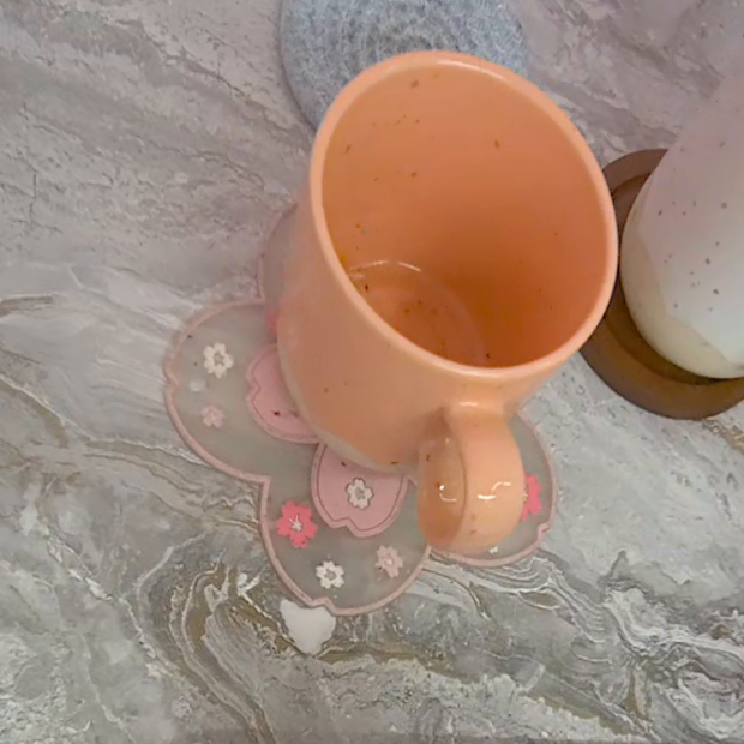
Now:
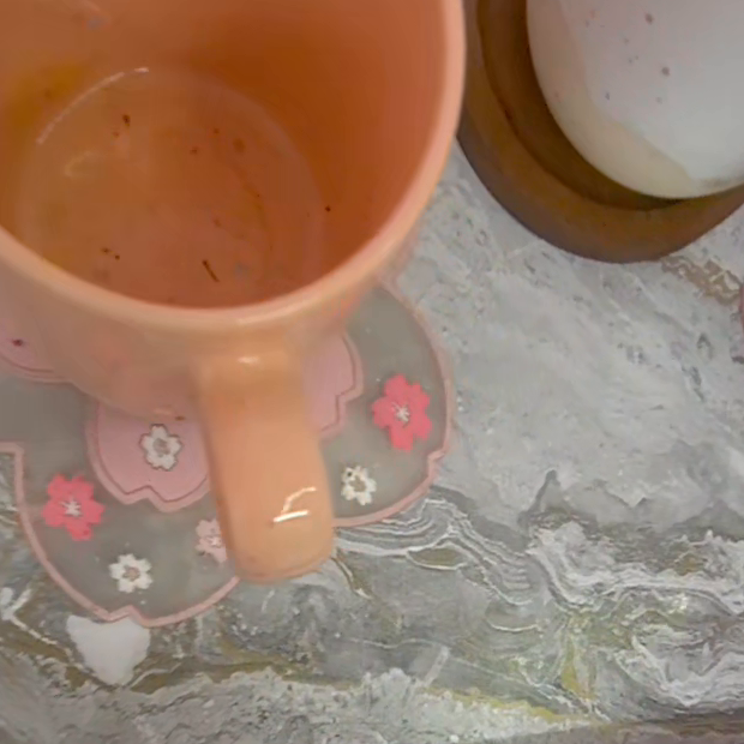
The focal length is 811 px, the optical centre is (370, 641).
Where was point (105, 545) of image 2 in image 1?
[314, 553]
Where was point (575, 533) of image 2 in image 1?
[638, 597]
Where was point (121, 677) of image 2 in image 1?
[312, 648]
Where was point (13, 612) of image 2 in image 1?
[245, 591]
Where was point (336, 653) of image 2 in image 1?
[463, 656]
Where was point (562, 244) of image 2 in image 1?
[634, 401]
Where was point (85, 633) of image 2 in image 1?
[292, 613]
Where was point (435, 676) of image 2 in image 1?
[533, 685]
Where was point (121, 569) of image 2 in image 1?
[324, 571]
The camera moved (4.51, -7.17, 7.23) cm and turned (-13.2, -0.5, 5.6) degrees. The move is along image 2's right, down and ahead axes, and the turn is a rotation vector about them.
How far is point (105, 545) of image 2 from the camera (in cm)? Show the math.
In image 1: (314, 553)
Lens distortion: small
With the camera's turn undone = (314, 553) rotated by (13.2, 0.5, -5.6) degrees = (300, 362)
Parallax in x = 300 - 105 = 195 px
Pixels from centre = 300 - 370 = -70 px
Depth = (focal length * move right - pixels from centre * move ahead) / parallax = (811 * 4.51 - (-70) * 7.23) / 195 = (3657.61 - (-506.1)) / 195 = 4163.71 / 195 = 21.4 cm
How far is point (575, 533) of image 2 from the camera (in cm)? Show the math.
In image 1: (638, 597)
Lens distortion: small
With the camera's turn undone = (638, 597) rotated by (13.2, 0.5, -5.6) degrees = (643, 375)
Parallax in y = 375 - 533 = -158 px
Pixels from centre = 375 - 641 = -266 px
Depth = (focal length * move down - pixels from centre * move ahead) / parallax = (811 * (-7.17) - (-266) * 7.23) / (-158) = (-5814.87 - (-1923.18)) / (-158) = -3891.69 / (-158) = 24.6 cm
